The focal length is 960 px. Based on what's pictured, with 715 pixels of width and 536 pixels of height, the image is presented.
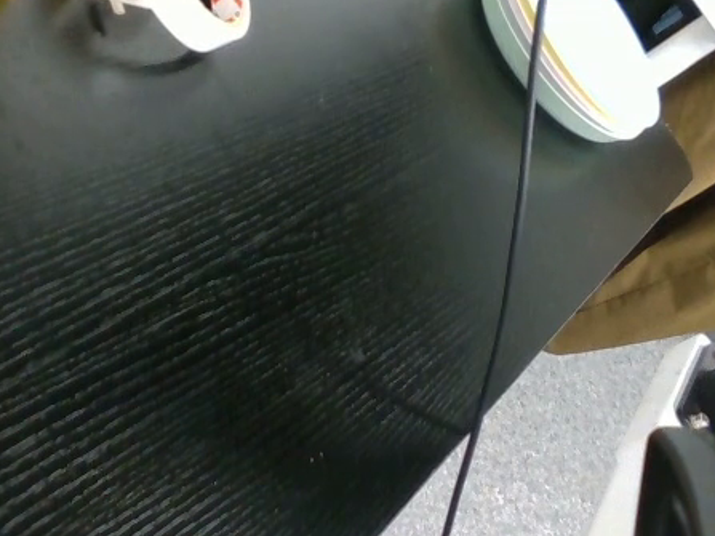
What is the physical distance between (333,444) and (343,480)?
0.052 feet

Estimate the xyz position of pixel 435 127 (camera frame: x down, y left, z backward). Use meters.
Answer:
(-0.088, -0.049, -0.600)

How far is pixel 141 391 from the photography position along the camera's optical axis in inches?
13.74

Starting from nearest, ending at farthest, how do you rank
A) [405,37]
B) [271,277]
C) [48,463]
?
[48,463] → [271,277] → [405,37]

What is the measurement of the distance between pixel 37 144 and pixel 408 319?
201 mm

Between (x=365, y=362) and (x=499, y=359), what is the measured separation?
0.330 feet

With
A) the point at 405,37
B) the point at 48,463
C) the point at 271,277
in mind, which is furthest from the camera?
the point at 405,37

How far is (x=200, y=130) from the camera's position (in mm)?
441

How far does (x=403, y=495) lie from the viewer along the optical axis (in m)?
0.413

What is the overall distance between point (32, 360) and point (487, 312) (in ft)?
0.908

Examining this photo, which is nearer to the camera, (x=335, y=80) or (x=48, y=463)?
(x=48, y=463)

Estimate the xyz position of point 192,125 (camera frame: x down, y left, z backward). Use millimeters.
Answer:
(-65, 75, -438)

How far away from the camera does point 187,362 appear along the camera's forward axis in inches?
14.61

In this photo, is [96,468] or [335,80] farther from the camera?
[335,80]

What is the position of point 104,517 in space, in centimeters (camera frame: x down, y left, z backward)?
(8.1, 8.2, -31.4)

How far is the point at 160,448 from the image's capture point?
343 mm

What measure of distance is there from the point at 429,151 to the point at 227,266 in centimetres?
20.8

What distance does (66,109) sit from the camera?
0.388 meters

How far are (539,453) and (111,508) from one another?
1.349m

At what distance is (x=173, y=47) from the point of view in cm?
45.5

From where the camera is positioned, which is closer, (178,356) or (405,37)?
(178,356)

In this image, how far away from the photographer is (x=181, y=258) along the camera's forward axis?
395 millimetres

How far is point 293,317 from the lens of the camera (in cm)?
42.5
